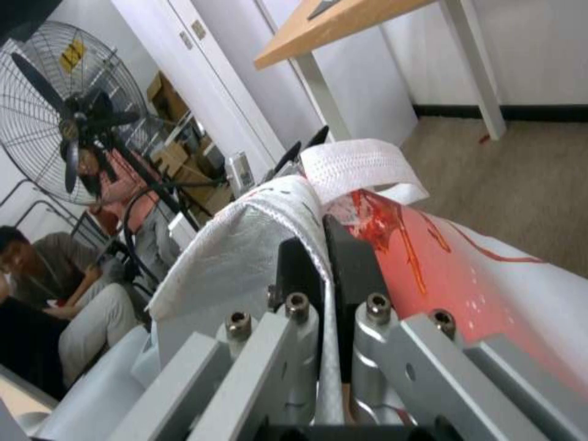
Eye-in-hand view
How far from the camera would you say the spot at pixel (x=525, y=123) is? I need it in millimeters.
1031 mm.
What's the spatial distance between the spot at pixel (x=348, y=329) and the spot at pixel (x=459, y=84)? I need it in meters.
Roughly 1.345 m.
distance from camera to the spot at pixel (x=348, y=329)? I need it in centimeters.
Roughly 9.8 cm from the viewpoint.
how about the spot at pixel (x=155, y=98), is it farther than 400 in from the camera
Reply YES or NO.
NO
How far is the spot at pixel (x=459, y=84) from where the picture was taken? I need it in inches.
Roughly 46.7 in.
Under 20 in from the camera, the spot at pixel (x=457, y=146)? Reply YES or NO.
NO
